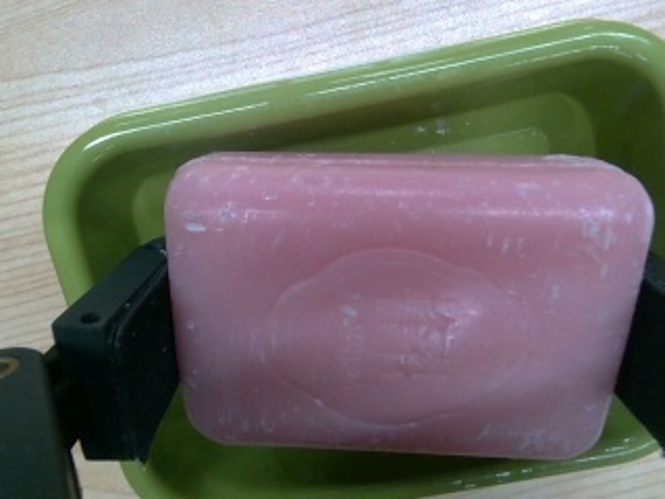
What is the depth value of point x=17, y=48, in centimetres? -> 11.8 cm
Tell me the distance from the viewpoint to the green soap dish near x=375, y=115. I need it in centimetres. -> 9.1 cm
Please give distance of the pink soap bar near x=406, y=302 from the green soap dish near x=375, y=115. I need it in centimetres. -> 4.2 cm
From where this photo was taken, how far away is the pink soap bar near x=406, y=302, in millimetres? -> 69 mm
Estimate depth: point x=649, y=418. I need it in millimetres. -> 70 mm
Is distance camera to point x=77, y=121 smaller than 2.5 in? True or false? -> False
